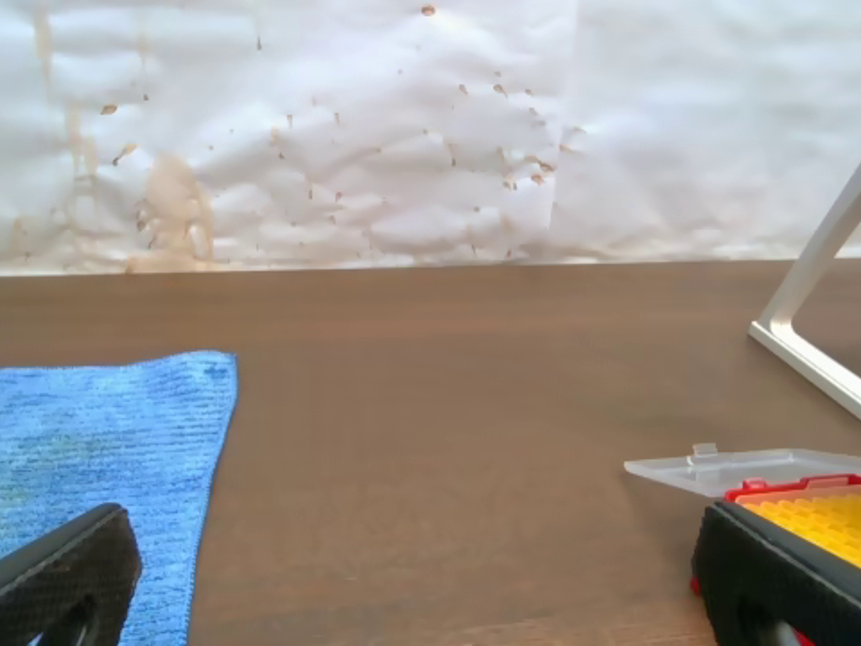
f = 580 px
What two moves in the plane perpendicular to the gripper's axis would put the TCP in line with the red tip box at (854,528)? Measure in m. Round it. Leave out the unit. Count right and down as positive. (+0.19, +0.12)
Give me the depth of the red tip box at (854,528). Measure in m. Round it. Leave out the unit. 0.26
